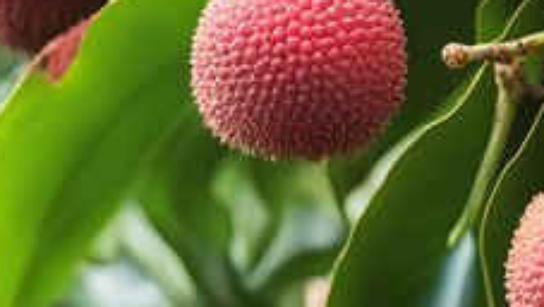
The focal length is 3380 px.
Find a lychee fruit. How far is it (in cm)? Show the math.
Pixel: (298, 58)
Edge pixels: (190, 85), (403, 34)
Size in the image = √((403 - 190)² + (85 - 34)²) = 219 px
Actual size ≈ 3.3 cm
Depth = focal length × actual size / size in the image = 3380 × 3.3 / 219 = 50.9 cm
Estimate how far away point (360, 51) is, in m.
0.505
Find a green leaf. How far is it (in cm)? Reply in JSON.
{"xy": [82, 152], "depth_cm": 57.2}
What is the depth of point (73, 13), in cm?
56.7
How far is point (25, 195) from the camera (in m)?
0.570
